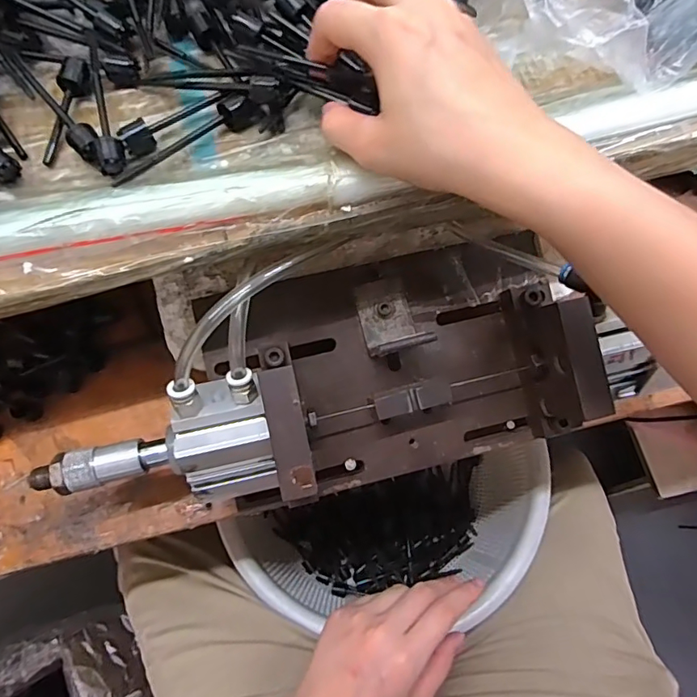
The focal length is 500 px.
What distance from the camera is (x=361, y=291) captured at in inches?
13.35

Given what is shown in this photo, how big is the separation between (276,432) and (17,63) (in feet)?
0.806

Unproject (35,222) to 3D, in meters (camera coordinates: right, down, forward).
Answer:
(-0.147, -0.059, 0.234)

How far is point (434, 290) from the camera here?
34.7 cm

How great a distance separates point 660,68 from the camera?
0.906ft

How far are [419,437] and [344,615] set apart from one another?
130mm

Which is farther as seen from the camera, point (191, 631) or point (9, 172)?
point (191, 631)

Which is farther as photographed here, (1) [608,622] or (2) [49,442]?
(1) [608,622]

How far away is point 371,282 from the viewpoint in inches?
13.41

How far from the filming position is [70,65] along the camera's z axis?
0.888 feet

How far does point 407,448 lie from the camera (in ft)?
1.121

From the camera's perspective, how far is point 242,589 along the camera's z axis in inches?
18.91

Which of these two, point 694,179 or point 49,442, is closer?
point 49,442

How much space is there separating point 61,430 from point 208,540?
0.206 meters

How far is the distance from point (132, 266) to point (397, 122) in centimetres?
14.5

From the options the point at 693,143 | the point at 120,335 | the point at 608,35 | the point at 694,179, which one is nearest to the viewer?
the point at 608,35

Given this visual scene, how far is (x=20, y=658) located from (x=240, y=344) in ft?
1.695

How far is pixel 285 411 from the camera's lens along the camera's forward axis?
264 millimetres

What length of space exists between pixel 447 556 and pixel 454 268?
39.0 centimetres

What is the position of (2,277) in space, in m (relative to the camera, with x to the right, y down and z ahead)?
(-0.168, -0.034, 0.241)

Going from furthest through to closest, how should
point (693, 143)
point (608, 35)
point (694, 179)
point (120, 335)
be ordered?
point (694, 179) → point (120, 335) → point (693, 143) → point (608, 35)

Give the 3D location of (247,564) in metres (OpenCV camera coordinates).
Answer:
(-0.101, 0.215, 0.494)

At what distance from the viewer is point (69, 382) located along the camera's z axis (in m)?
0.362
